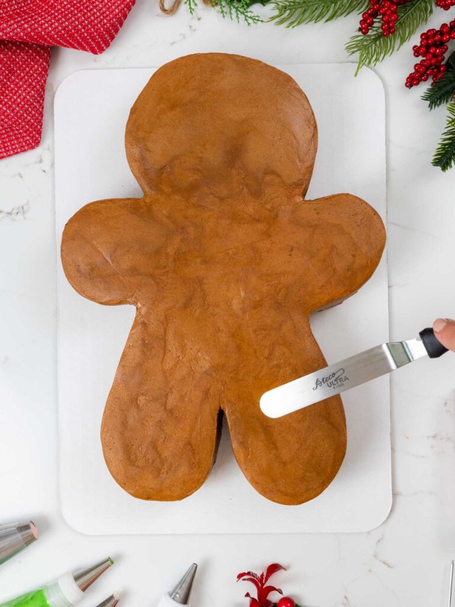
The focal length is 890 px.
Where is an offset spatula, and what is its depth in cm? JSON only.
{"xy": [349, 374], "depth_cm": 77.3}
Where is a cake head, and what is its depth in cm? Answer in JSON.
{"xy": [220, 128], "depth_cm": 82.3}
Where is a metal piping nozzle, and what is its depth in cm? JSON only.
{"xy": [91, 574], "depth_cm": 90.0}
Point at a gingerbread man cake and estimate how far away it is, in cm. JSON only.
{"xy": [222, 281], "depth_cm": 81.7}
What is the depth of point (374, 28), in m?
0.882
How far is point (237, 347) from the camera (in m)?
0.816
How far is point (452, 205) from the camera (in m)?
0.905
